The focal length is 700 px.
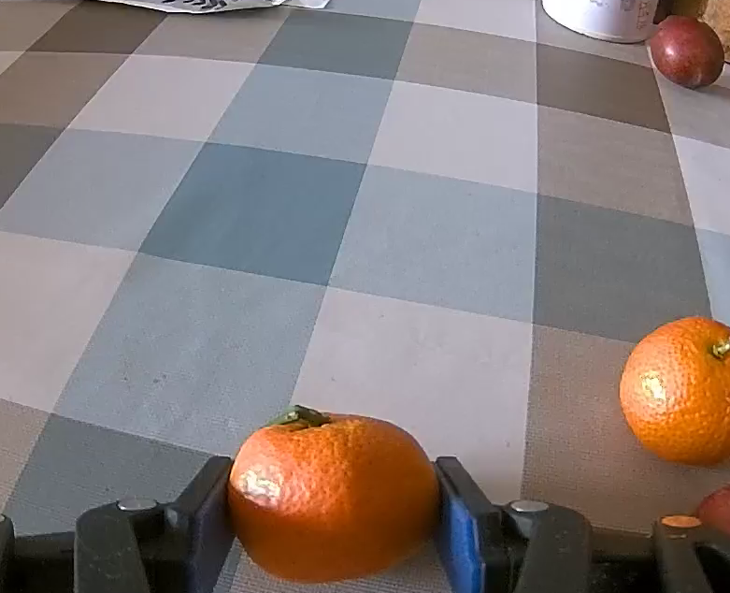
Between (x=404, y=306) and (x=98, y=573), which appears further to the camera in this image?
(x=404, y=306)

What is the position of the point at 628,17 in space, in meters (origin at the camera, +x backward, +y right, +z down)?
(-0.330, 0.140, -0.147)

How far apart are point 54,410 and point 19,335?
0.106ft

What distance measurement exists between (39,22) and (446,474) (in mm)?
336

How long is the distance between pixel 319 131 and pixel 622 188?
120 millimetres

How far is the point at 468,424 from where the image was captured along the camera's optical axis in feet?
0.597

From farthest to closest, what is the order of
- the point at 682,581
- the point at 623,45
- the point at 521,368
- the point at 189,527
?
the point at 623,45 > the point at 521,368 > the point at 189,527 > the point at 682,581

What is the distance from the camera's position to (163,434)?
0.174 metres

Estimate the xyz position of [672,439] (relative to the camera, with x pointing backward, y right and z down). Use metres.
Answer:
(-0.161, 0.078, 0.035)

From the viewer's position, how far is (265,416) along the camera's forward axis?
18.0cm

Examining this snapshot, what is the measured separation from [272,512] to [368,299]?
0.320 ft

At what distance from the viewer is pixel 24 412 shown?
175mm

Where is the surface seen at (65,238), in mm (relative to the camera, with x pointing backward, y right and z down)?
(-222, -102, -20)

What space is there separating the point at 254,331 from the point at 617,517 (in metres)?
0.113

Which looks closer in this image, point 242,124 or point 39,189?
point 39,189

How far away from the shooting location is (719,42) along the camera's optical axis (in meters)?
0.298

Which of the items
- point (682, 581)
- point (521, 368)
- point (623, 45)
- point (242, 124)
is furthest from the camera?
point (623, 45)

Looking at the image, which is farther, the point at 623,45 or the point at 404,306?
the point at 623,45

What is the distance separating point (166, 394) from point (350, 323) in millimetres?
57

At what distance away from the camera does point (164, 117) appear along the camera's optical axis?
271mm

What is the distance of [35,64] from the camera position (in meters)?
0.303

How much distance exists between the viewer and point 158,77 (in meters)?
0.292

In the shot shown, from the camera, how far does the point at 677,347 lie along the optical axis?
0.542 ft
